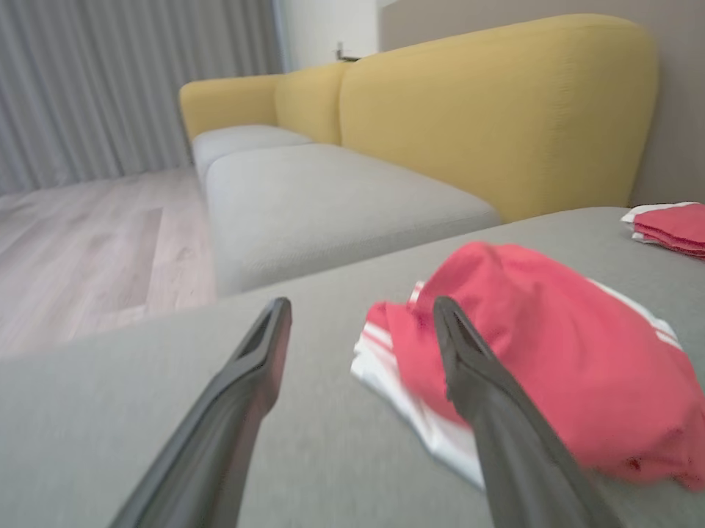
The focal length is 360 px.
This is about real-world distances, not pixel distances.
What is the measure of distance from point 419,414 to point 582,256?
0.305 metres

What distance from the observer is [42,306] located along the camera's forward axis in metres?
1.168

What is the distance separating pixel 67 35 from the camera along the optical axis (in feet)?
8.730

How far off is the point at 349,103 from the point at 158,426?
56.84 inches

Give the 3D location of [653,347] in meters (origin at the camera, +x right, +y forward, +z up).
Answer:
(0.163, 0.185, -0.046)

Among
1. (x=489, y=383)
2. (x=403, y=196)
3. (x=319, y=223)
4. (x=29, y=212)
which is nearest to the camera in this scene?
(x=489, y=383)

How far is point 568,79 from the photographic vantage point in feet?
2.083

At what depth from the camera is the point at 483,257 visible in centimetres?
21.3

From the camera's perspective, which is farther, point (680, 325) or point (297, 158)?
point (297, 158)

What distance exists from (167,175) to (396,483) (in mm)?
3263

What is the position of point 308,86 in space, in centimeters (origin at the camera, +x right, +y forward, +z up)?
(-22.3, 184.0, 90.0)

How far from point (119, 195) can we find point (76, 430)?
270.0 cm

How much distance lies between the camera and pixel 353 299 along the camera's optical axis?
353mm

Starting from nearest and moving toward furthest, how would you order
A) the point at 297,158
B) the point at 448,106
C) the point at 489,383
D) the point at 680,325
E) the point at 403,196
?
the point at 489,383 < the point at 680,325 < the point at 403,196 < the point at 448,106 < the point at 297,158

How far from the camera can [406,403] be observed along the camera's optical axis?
0.216 meters

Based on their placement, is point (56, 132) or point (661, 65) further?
point (56, 132)

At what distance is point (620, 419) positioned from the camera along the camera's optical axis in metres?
0.158

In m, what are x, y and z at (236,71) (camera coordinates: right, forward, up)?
(-1.002, 3.162, 1.675)

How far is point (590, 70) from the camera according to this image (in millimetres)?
627

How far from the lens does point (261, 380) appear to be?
0.075 m

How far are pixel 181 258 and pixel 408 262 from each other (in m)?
1.256

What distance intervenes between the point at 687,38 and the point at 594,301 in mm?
803
